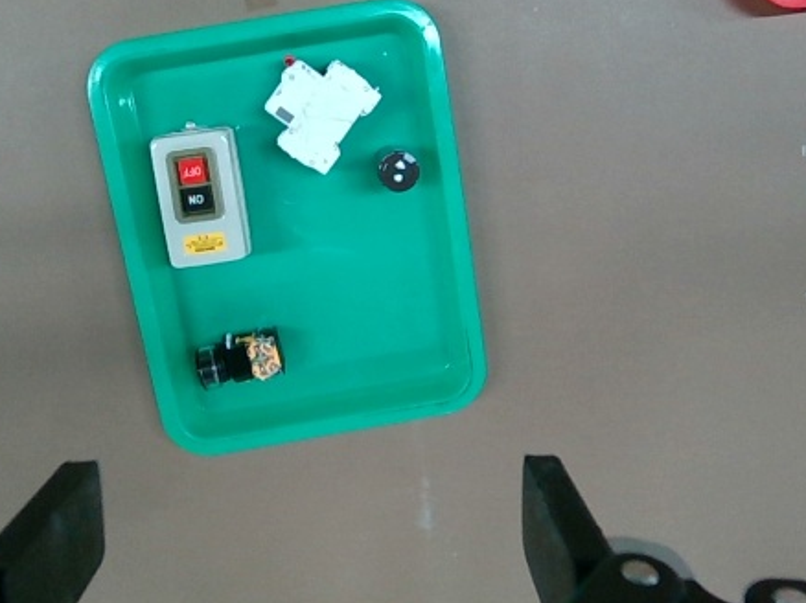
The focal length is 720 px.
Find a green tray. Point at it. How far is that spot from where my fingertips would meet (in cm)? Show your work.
Where the fingertips would meet: pixel (316, 472), depth ≈ 16.4 cm
Green tray: pixel (357, 269), depth ≈ 58.4 cm
Ahead = object depth − fingertip depth = 58.4 − 16.4 = 42.0 cm
Right of the fingertips ≈ 0.8 cm
Down from the fingertips ≈ -0.8 cm
Total distance = √(ahead² + right² + down²) = √(42.0² + 0.8² + (-0.8)²) = 42.0 cm
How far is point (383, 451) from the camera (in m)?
0.61
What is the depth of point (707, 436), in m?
0.63
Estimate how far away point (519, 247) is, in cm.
58.8
